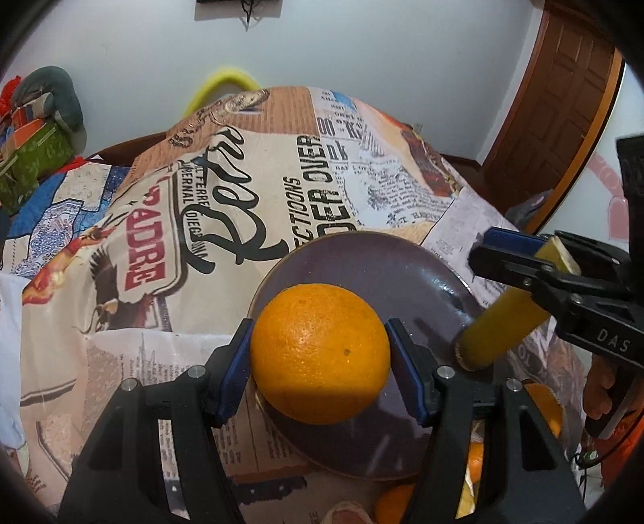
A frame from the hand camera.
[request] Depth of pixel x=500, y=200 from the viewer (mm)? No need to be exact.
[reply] ~1666 mm
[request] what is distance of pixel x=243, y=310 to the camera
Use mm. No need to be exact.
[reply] ~169 mm
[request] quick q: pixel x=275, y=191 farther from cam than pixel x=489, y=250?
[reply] yes
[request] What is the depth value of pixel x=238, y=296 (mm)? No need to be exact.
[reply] ~175 mm
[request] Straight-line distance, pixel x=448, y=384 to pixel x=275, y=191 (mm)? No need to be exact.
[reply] ~263 mm
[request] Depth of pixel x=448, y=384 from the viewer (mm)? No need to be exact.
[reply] ~66 mm
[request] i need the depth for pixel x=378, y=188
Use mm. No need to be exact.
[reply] ~330 mm
